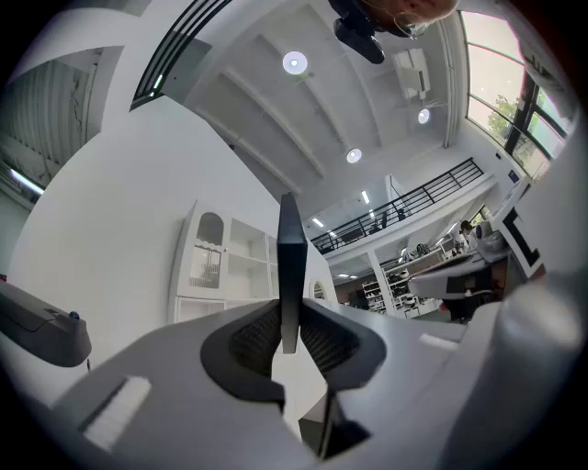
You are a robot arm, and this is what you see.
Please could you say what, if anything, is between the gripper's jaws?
A thin, dark, upright bar
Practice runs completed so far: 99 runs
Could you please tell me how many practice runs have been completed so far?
So far, 99 runs have been completed.
Is pixel [305, 165] nearer the camera than pixel [324, 132], or is it the reverse? Reply in plain English.
Pixel [324, 132], it seems.
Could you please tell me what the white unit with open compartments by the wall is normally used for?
It is normally used for storing or displaying things.
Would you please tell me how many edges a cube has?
A cube has 12 edges.
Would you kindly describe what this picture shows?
A wide, fisheye view from a gripper shows its dark jaws in front of a white shelving unit, in a bright, high-ceilinged room with a railed upper level and large windows.
Based on this photo, what's the distance between pixel [305, 165] and pixel [324, 132]? Answer in m. Reply in plain English.
1.3 metres or so.
Compute the depth of pixel [215, 263] in camera coordinates. Answer in m. Reply in plain English.
That's 0.8 metres.
Give me the depth of pixel [243, 192]. Answer in m. Reply in plain English.
I'd say 1.7 metres.
